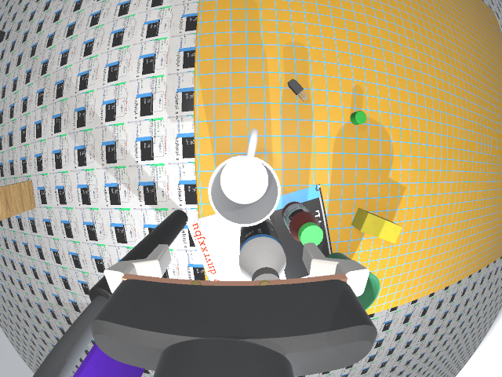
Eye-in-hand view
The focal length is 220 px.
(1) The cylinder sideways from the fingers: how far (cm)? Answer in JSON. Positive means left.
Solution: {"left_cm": -19.2}
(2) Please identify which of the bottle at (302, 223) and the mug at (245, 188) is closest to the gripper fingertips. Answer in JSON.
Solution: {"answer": "bottle"}
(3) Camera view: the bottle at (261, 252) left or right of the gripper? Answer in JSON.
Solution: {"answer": "right"}
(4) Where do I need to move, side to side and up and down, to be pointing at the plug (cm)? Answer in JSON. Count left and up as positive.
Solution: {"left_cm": -8.9, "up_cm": 15.9}
